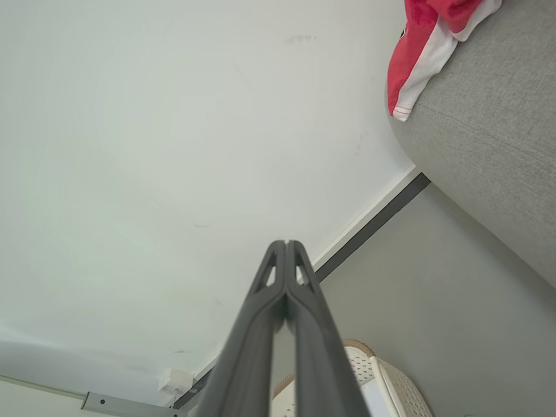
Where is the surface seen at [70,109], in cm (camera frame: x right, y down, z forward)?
(-36.6, -17.4, 51.3)

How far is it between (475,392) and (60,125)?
0.823m

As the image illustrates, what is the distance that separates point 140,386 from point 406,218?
1.071 meters

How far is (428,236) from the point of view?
0.585 m

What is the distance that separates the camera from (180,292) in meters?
0.758

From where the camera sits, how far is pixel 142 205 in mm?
619

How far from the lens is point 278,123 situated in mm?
557

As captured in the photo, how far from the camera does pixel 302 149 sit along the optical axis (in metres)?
0.588

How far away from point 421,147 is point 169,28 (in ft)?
1.389

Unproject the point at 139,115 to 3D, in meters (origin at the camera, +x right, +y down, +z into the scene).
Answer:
(-0.251, -0.167, 0.528)

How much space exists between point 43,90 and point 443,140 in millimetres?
620

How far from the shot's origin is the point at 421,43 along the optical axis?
0.269 m

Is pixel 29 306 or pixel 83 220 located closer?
pixel 83 220

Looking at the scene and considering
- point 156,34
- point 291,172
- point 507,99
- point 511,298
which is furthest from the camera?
point 291,172

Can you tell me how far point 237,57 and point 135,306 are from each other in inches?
26.68

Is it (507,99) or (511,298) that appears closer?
(507,99)

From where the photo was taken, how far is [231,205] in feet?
2.097

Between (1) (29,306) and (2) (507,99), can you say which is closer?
(2) (507,99)

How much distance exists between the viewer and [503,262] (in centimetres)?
44.4

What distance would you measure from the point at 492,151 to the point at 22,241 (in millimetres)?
868

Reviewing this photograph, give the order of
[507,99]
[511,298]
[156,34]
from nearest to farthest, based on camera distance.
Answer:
[507,99] < [511,298] < [156,34]

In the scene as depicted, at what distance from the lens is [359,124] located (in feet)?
1.880

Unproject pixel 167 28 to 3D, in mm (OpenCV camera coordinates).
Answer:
(-175, -285, 466)
